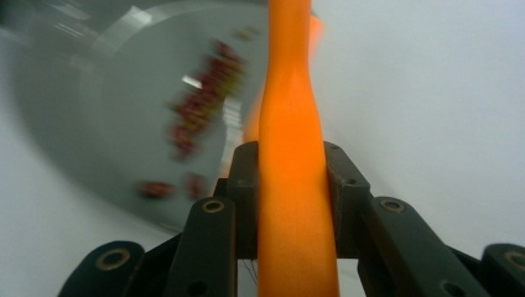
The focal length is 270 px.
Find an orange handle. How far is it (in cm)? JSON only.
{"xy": [297, 262], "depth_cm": 7.1}
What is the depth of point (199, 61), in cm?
19.3
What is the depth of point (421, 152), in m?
0.166
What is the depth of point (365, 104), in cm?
17.9
